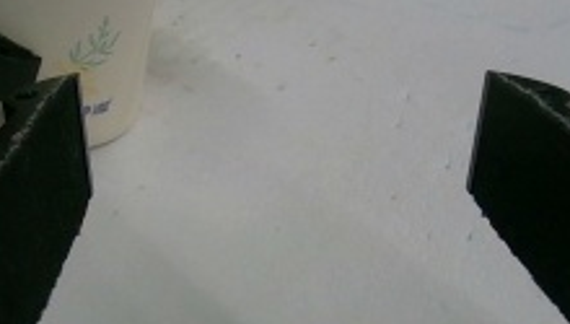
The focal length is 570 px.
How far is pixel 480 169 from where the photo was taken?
0.386 ft

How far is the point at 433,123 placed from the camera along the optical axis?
0.786ft

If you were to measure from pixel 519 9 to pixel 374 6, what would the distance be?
75 millimetres

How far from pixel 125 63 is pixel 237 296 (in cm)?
9.5

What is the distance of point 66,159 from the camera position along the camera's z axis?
99 mm

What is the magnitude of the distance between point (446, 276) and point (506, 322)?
21mm

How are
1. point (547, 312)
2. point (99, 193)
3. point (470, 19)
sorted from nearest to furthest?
1. point (547, 312)
2. point (99, 193)
3. point (470, 19)

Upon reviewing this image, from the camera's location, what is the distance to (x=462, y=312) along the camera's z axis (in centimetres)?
17.9

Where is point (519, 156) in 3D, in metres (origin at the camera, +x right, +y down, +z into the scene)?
(0.040, -0.001, 0.101)

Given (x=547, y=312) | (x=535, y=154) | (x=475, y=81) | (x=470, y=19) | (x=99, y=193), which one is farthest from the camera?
(x=470, y=19)

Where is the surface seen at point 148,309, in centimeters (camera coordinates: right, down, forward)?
(-4.3, 4.6, 17.5)

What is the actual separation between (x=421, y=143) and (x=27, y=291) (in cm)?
17.6

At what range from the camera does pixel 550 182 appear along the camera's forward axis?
9.3 centimetres

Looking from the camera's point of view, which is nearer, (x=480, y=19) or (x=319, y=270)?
(x=319, y=270)

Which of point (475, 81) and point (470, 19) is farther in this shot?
point (470, 19)

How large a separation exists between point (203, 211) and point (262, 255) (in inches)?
1.13

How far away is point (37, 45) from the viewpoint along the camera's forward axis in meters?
0.184

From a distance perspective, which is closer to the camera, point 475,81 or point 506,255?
point 506,255

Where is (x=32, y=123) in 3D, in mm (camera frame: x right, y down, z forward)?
(-41, -6, 87)

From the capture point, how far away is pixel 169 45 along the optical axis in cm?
27.7

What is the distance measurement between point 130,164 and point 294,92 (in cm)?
7.9

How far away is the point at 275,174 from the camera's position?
0.216m

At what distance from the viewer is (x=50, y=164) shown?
92mm
